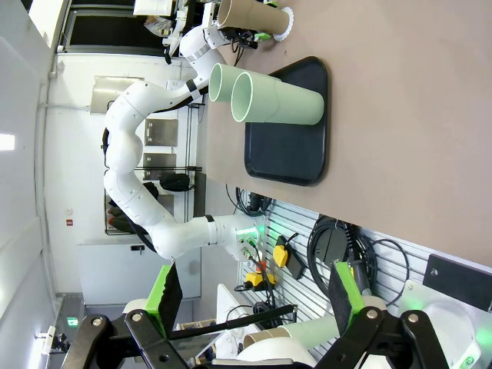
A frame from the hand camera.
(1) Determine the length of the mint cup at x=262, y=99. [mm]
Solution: I'd guess 170 millimeters.
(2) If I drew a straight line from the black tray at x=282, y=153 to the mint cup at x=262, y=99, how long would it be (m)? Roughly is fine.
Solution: roughly 0.22 meters
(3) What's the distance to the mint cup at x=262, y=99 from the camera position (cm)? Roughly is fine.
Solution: Depth: 43 centimeters.
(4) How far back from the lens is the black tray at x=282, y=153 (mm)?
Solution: Roughly 632 millimeters.
